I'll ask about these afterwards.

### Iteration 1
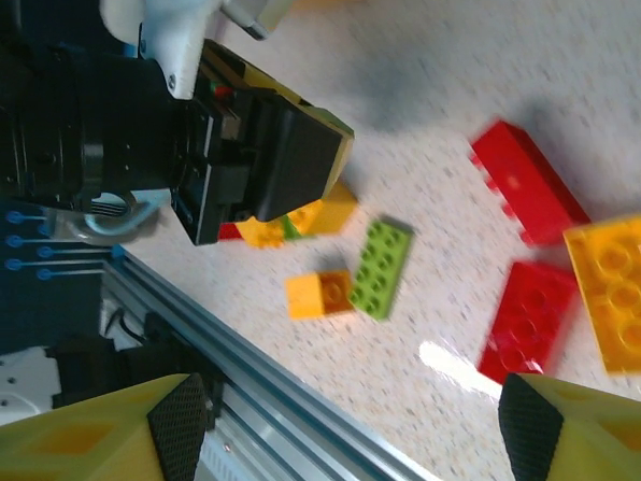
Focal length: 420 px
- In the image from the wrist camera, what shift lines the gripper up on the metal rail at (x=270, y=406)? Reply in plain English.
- 72 mm to the left and 241 mm down in the tool frame.
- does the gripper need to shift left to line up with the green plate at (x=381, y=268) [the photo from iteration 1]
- No

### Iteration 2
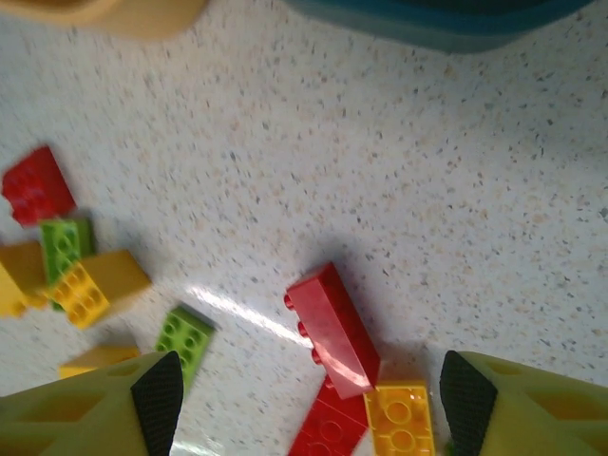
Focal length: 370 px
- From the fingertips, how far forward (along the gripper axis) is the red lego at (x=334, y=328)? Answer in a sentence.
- That'd be 74 mm.
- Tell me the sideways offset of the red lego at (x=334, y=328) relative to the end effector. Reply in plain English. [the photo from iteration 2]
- 13 mm to the right to line up with the red lego at (x=334, y=328).

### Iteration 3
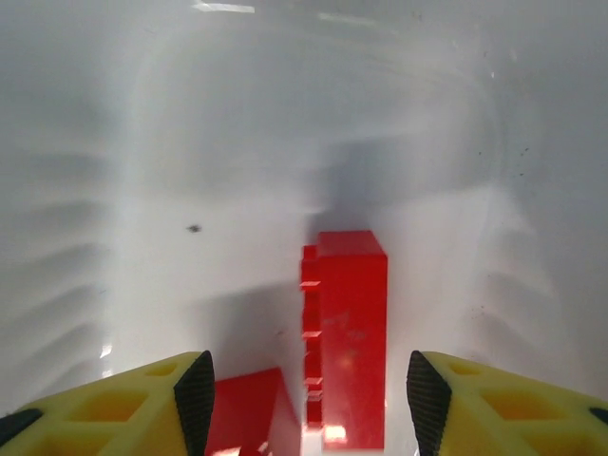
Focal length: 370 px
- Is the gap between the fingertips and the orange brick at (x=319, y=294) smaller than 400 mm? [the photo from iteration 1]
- Yes
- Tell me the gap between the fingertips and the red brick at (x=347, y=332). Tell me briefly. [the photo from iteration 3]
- 17 mm from the fingertips.
